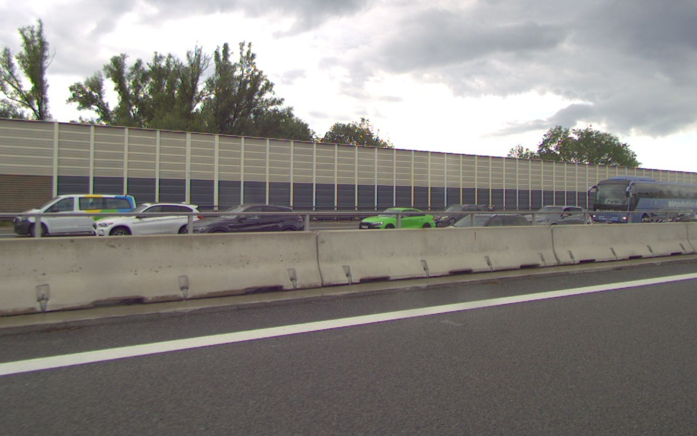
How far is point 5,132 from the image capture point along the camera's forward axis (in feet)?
88.0

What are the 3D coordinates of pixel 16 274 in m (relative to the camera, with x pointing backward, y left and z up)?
(-5.54, 3.79, -0.63)

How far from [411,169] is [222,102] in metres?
22.6

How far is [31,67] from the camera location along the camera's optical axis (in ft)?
135

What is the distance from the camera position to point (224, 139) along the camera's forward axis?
34.7 meters

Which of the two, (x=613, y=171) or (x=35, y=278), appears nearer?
(x=35, y=278)

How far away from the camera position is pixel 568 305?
23.6 ft

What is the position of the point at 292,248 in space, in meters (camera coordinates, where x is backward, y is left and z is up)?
(-7.75, 0.86, -0.44)

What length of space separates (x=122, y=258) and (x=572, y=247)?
967 cm

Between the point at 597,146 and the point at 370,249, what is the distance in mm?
81508

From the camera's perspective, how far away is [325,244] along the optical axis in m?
8.11

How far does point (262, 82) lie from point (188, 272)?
5069cm

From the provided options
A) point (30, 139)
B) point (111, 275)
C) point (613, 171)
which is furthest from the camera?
point (613, 171)

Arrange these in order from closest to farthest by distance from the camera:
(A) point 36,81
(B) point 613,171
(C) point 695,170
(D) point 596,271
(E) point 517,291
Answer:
1. (E) point 517,291
2. (D) point 596,271
3. (A) point 36,81
4. (B) point 613,171
5. (C) point 695,170

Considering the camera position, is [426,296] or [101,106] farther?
[101,106]

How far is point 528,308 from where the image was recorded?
6.93 meters

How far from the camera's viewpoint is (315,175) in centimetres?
3924

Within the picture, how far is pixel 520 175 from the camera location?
177ft

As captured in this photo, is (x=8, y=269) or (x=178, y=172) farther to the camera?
(x=178, y=172)

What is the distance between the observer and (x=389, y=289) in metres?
7.82

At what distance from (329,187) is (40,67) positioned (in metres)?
27.9

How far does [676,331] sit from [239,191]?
103ft

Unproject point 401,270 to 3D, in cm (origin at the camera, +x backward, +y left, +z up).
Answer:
(-886, -87, -85)
